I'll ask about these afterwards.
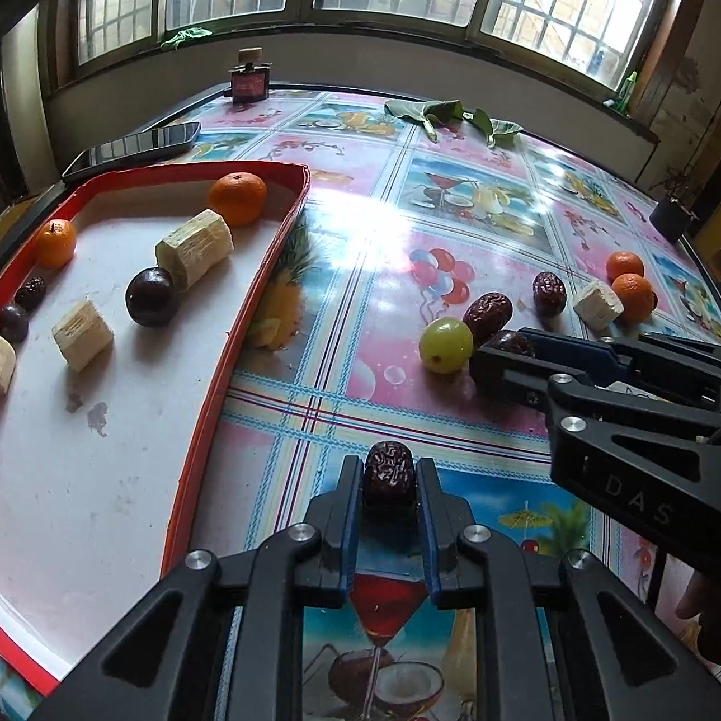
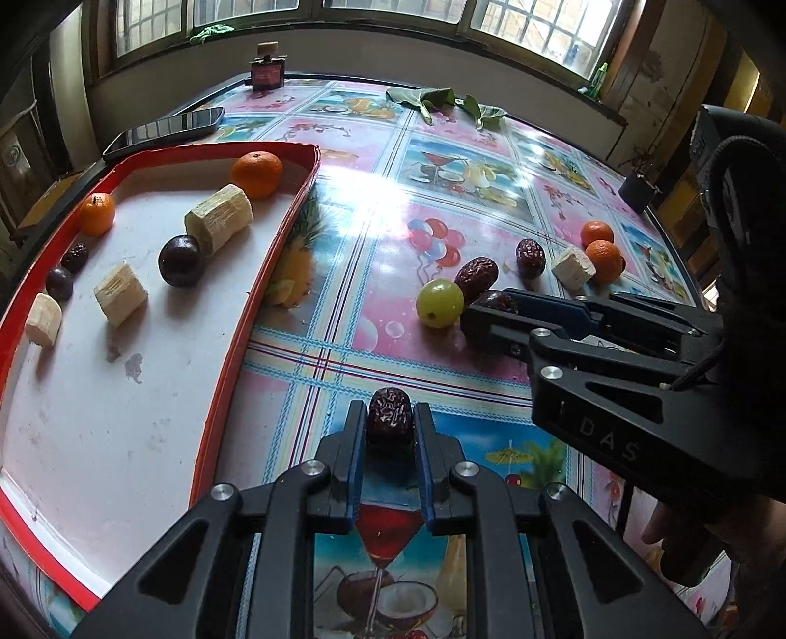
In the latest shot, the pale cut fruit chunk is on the left.
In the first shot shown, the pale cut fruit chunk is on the left.
